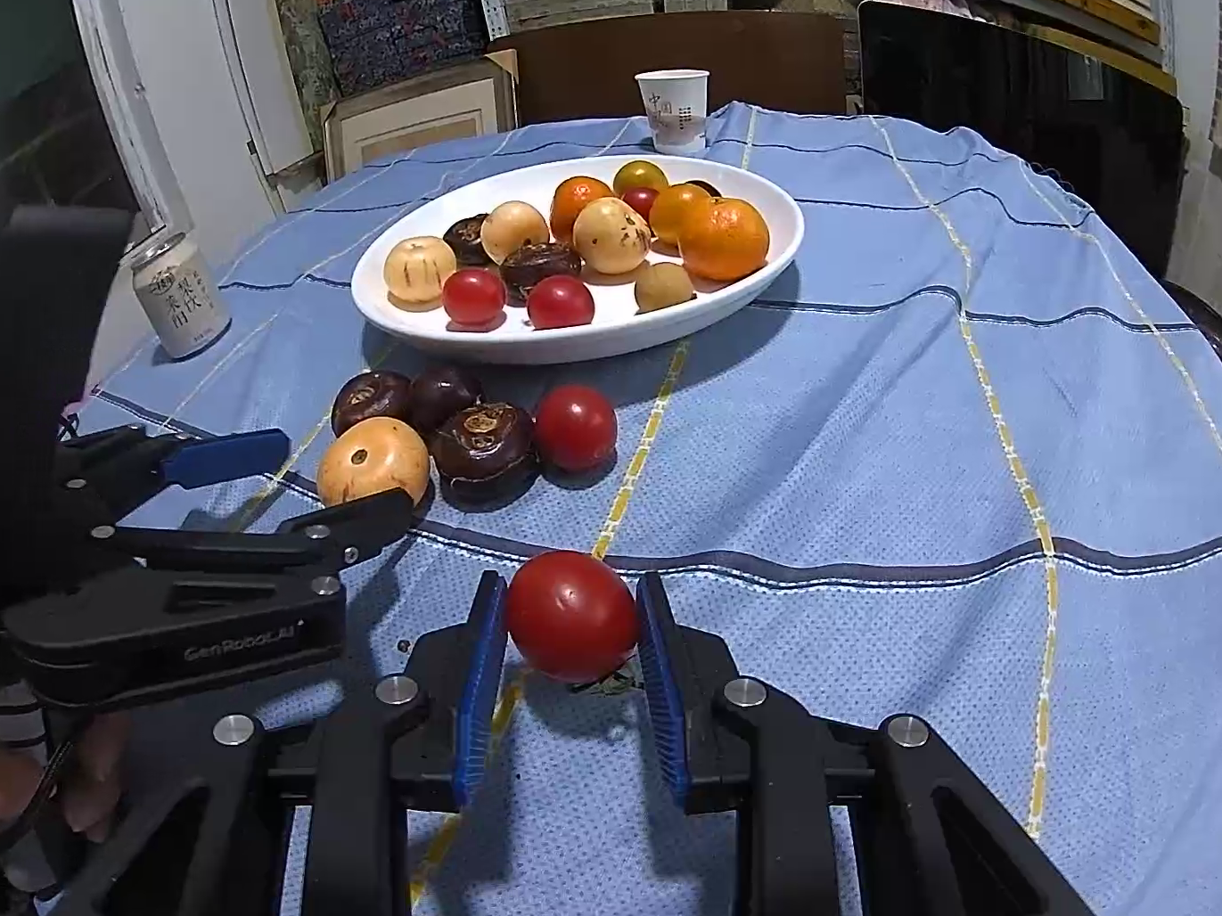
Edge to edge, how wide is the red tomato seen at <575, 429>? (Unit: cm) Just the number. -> 2.9
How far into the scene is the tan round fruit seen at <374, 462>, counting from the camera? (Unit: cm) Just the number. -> 18.5
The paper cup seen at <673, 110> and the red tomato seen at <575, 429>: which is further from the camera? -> paper cup
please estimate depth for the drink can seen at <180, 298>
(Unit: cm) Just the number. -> 32.7
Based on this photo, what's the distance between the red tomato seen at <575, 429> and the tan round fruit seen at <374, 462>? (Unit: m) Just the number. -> 0.072
